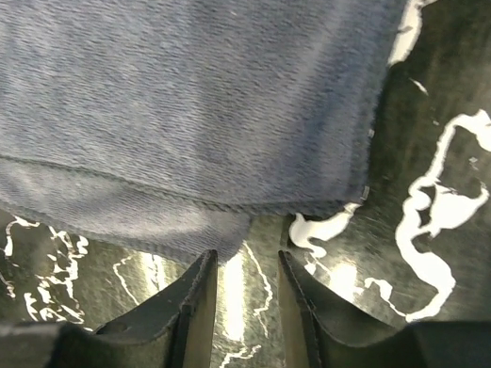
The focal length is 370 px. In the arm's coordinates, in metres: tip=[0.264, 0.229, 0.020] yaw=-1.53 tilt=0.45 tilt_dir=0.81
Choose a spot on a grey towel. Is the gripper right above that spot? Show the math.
Grey towel: pixel (147, 116)
Where the gripper would land: (255, 243)
Gap right in the image ≈ -0.040 m
Gap up in the image ≈ 0.054 m
Image right, in the arm's axes = (cos(yaw), sin(yaw)) = (cos(-1.53), sin(-1.53)) = (0.041, -0.999)
Image up, in the arm's axes = (-sin(yaw), cos(yaw)) = (0.999, 0.041)
Move = gap right · image right + gap up · image up = -0.040 · (0.041, -0.999) + 0.054 · (0.999, 0.041) = (0.052, 0.042) m
New position = tip + move = (0.264, 0.229) + (0.052, 0.042) = (0.316, 0.271) m
Distance to move = √(0.052² + 0.042²) = 0.067 m
Lined up (within 0.02 m)? 0.067 ≥ 0.02, so no
